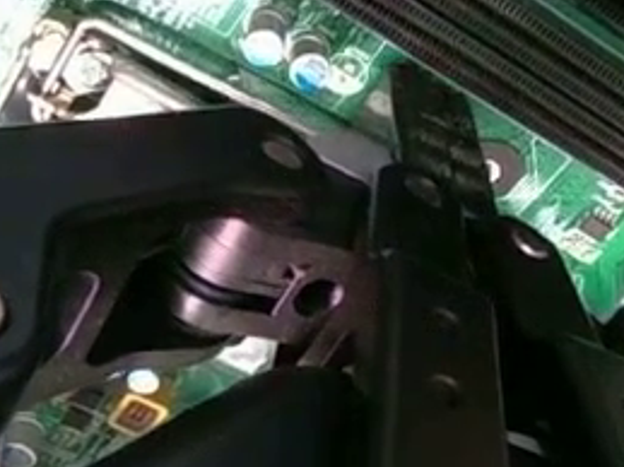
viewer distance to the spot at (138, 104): 15.3 cm.
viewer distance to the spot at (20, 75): 15.4 cm.
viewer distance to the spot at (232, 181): 10.5 cm.
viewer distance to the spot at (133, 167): 9.8 cm.
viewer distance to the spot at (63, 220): 8.7 cm.
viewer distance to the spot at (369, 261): 10.3 cm.
